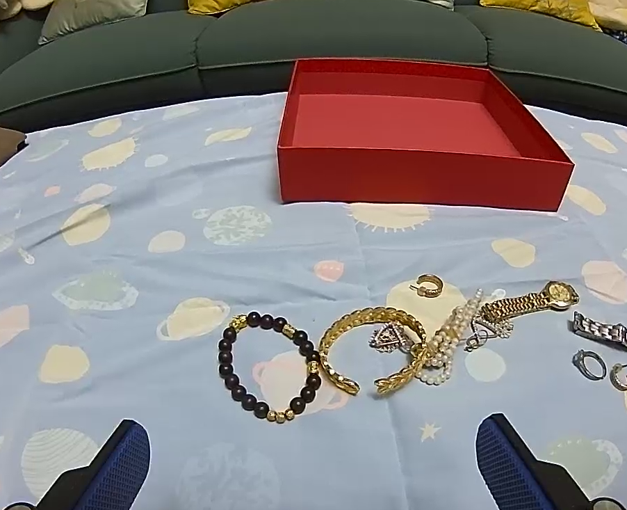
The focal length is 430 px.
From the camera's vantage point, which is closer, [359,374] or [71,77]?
[359,374]

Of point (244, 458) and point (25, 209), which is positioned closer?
point (244, 458)

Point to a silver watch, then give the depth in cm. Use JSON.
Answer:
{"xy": [623, 335], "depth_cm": 22.3}

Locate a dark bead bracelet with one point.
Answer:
[269, 367]

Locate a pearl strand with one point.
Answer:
(450, 337)

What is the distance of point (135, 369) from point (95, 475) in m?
0.16

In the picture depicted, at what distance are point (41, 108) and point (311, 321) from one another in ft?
3.67

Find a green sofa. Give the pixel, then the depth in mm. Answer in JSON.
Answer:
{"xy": [349, 42], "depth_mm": 921}

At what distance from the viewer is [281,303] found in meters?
0.26

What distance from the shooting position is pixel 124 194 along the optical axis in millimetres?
365

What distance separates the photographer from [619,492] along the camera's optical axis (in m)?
0.16

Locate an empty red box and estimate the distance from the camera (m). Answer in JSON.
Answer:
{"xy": [422, 174], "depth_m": 0.318}

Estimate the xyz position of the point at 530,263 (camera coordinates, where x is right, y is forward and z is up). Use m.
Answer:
(0.157, 0.285, -0.003)

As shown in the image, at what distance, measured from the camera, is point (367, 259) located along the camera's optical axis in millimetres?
290

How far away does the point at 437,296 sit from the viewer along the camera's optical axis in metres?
0.26

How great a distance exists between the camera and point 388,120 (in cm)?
45.8

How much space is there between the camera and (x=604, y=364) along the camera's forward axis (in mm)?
218

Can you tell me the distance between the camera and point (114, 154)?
0.43 meters

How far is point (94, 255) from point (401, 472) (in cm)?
26.8

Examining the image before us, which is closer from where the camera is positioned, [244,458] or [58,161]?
[244,458]

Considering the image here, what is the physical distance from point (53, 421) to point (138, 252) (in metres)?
0.14

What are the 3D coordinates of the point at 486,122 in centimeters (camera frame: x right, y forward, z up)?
(20.0, 46.3, 16.0)

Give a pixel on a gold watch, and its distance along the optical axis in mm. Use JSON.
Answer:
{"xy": [530, 300], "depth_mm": 257}
